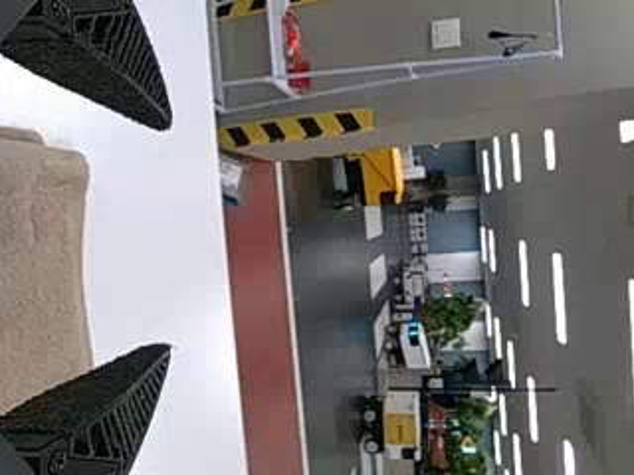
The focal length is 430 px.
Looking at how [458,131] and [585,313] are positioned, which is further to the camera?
[585,313]

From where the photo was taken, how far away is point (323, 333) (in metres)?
4.088

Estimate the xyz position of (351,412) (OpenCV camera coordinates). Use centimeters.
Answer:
(40.3, 201.5, 490.5)

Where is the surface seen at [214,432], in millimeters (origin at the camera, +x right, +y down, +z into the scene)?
(-110, 213, 473)

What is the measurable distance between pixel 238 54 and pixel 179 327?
6.584 ft

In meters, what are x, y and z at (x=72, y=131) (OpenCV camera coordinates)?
(-0.177, -0.077, 0.319)

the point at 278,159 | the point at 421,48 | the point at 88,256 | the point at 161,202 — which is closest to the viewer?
the point at 88,256

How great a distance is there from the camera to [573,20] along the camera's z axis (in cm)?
173.3

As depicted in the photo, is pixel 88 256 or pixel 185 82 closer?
pixel 88 256

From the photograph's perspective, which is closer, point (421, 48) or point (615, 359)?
point (421, 48)

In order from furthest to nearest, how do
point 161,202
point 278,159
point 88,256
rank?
point 278,159
point 161,202
point 88,256

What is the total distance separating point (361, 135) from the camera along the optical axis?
7.324 feet

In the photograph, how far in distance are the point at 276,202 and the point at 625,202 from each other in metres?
3.052

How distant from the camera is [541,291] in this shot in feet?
22.391

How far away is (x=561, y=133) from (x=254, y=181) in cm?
440.8

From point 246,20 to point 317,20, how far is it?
36.4cm

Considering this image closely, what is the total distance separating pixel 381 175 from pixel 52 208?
4.424 metres

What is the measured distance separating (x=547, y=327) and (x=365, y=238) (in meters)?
3.253

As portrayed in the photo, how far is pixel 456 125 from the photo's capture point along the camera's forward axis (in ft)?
7.056

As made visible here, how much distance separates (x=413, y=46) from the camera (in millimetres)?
1921

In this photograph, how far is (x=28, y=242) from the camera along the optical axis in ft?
0.894

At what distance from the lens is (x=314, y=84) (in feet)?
6.628

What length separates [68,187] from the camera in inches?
11.46
